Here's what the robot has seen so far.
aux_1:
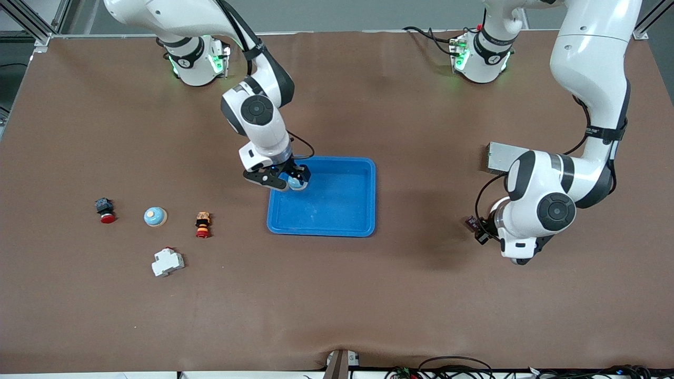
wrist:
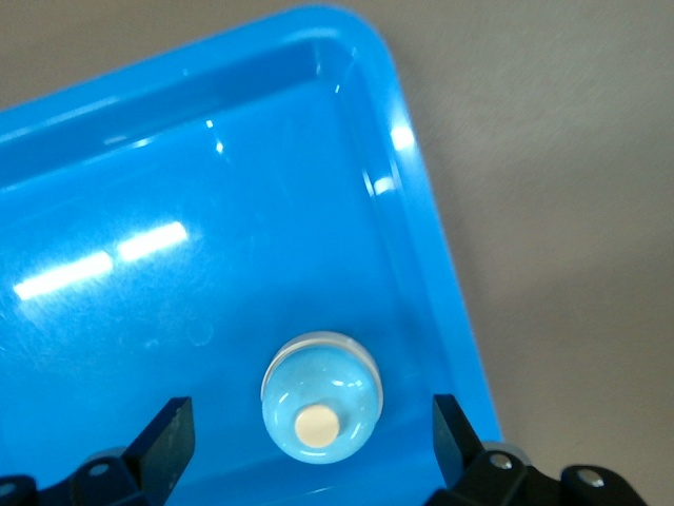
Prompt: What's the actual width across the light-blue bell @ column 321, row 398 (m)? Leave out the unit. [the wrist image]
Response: 0.060

